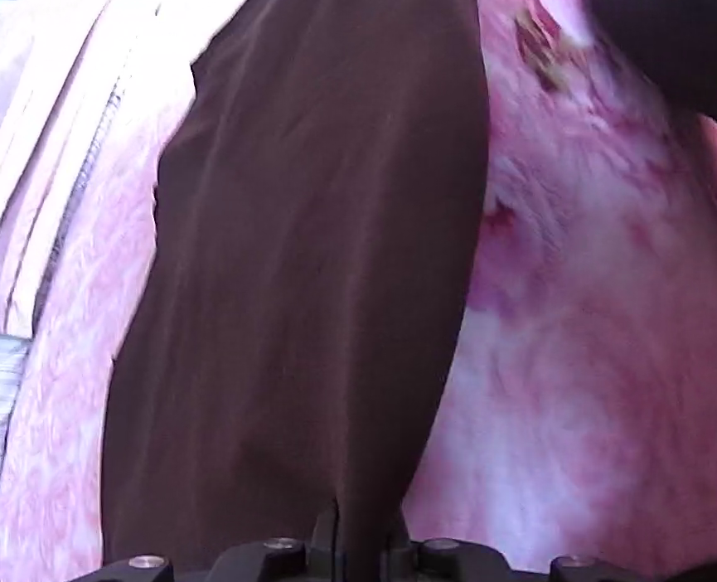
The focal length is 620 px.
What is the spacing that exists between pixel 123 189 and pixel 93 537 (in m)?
0.460

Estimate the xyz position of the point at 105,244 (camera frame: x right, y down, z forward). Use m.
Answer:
(-0.306, -0.064, 0.708)

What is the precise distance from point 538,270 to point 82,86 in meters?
0.966

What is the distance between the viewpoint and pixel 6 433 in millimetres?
816

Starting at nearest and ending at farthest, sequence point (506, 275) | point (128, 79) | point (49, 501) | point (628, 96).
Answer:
1. point (506, 275)
2. point (628, 96)
3. point (49, 501)
4. point (128, 79)

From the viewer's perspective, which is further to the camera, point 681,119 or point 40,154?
point 40,154

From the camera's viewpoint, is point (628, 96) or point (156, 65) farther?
point (156, 65)

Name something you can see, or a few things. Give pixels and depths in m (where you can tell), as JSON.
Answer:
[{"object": "dark brown garment", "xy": [309, 235]}, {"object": "folded pale pink quilt", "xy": [2, 186], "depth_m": 0.833}, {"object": "pink floral blanket", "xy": [591, 368]}]

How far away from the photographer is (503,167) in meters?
0.249

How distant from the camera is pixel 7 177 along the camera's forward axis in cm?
83.6

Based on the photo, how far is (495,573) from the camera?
0.284ft

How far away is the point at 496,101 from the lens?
260mm

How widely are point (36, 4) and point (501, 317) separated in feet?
3.573

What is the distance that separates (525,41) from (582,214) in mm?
91

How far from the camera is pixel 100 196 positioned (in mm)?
839

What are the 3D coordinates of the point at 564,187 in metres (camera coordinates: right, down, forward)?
(0.095, -0.050, 0.274)

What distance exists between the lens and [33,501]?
0.608m

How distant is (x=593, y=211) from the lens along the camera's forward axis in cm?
28.3
